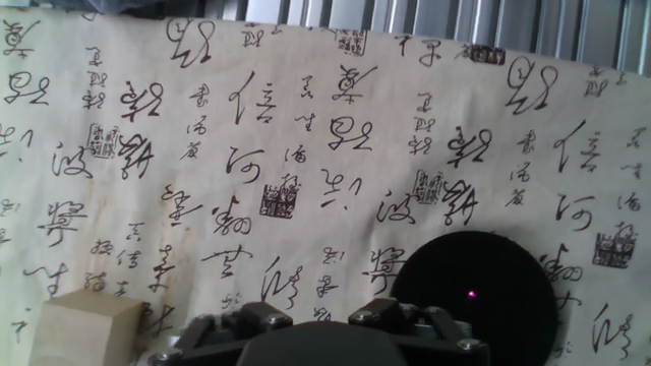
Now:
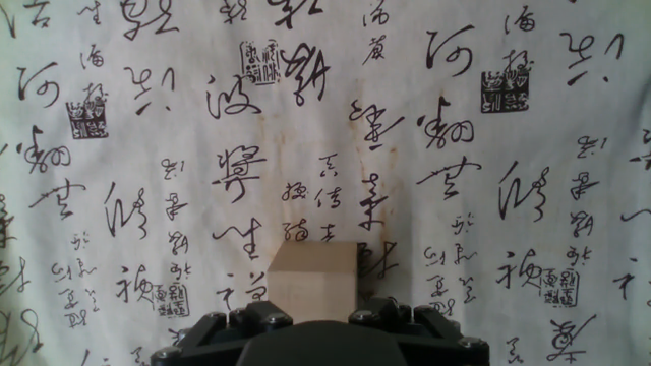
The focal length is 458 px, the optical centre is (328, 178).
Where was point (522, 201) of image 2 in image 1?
[279, 291]
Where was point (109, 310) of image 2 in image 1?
out of view
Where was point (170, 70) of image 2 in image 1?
[30, 131]
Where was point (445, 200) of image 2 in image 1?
[221, 278]
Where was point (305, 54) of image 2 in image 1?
[138, 142]
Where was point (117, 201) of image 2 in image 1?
out of view
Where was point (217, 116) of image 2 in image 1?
[57, 173]
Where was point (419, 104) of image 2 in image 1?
[216, 198]
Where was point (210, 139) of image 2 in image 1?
[46, 191]
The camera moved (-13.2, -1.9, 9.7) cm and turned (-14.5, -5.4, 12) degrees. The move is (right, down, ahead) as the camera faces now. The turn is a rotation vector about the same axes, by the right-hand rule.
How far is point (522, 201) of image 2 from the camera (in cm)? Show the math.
In image 1: (279, 291)
Lens distortion: small
Without the rotation = (279, 291) rotated by (14.5, 5.4, -12) degrees = (335, 176)
Disparity in x = 335 − 522 = -187 px
Pixels from centre = 335 − 328 = 7 px
Depth = (focal length × move right − pixels from centre × move ahead) ÷ disparity = (458 × (-13.2) − 7 × 9.7) ÷ (-187) = (-6045.6 − 67.9) ÷ (-187) = -6113.5 ÷ (-187) = 32.7 cm
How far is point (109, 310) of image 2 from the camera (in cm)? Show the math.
In image 1: out of view, so can't triangulate
Depth by eye ≈ 37.8 cm
